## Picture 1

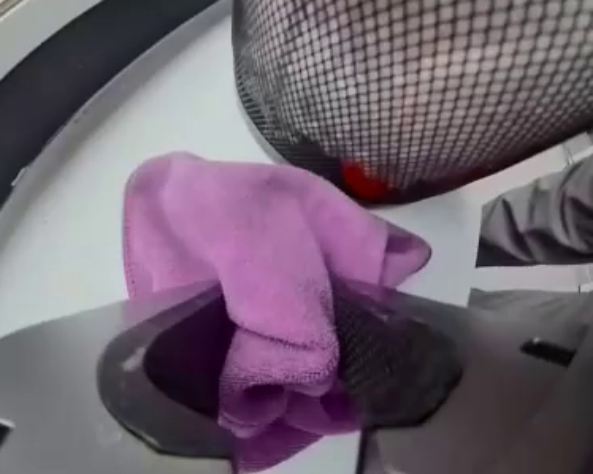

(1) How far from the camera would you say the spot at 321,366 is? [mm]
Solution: 86
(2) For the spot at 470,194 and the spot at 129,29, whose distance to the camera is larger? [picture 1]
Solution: spot at 470,194
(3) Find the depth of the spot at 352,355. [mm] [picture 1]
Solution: 86
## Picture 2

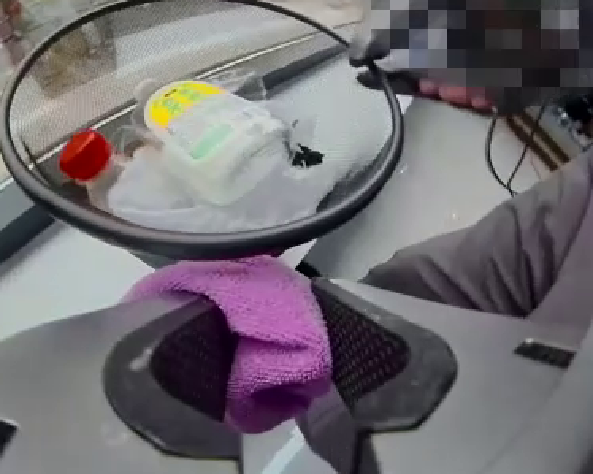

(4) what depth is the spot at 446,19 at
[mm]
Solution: 97
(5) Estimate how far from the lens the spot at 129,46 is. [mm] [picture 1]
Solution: 86
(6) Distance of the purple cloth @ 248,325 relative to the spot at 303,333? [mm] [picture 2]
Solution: 22
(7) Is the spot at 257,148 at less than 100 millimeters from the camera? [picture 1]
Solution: No.
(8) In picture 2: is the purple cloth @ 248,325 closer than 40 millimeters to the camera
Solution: No.
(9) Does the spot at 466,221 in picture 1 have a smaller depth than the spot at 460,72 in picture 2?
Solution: No.
